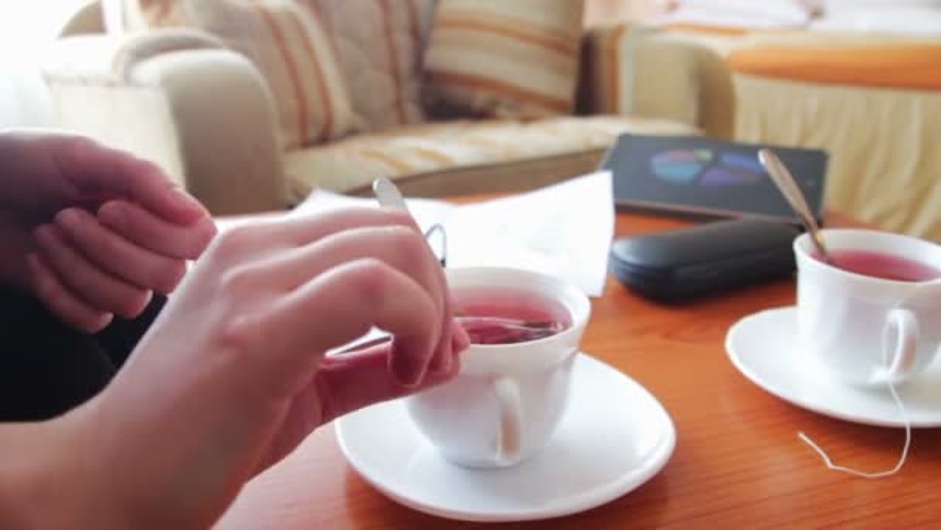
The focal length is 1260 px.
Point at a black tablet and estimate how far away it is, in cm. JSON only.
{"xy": [709, 177], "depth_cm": 98.3}
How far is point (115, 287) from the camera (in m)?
0.538
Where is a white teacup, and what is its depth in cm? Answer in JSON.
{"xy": [503, 377], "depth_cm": 52.6}
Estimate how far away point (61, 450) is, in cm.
41.1
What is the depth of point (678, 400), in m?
0.639
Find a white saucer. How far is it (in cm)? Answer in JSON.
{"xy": [534, 487], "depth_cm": 54.6}
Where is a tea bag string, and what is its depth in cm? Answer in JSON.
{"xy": [904, 447], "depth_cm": 59.6}
